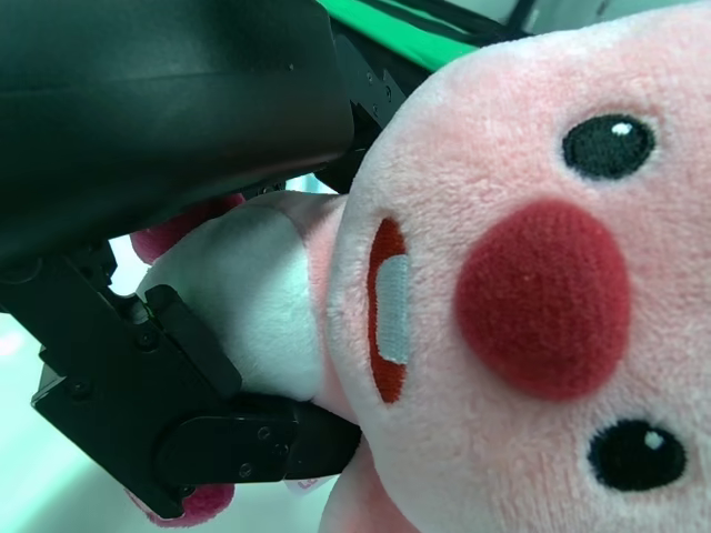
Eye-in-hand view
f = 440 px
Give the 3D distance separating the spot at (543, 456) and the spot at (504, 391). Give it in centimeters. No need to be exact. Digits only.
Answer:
1
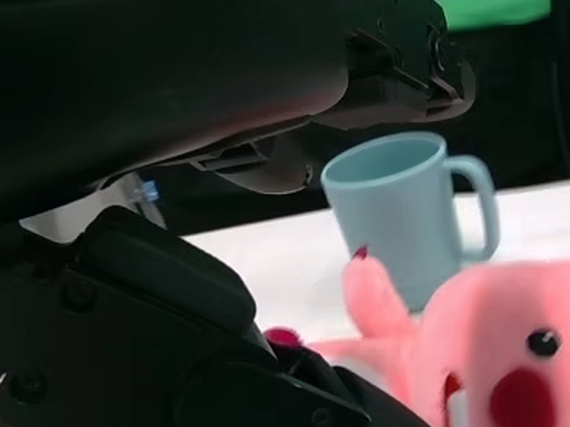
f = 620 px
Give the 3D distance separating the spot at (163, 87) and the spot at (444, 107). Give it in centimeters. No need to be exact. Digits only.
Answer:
9
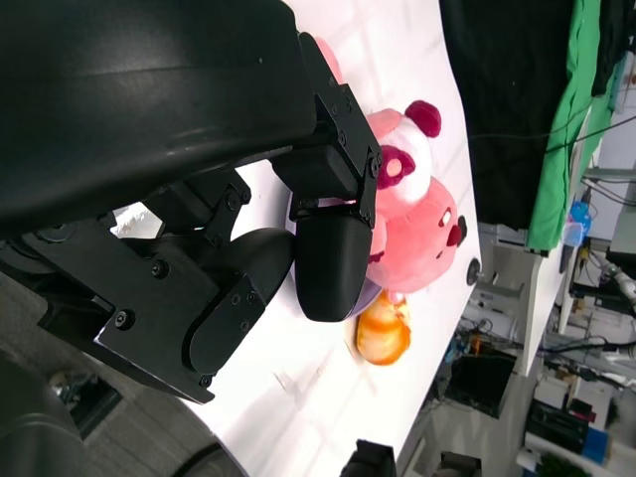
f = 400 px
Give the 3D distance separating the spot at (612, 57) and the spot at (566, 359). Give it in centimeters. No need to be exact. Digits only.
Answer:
168
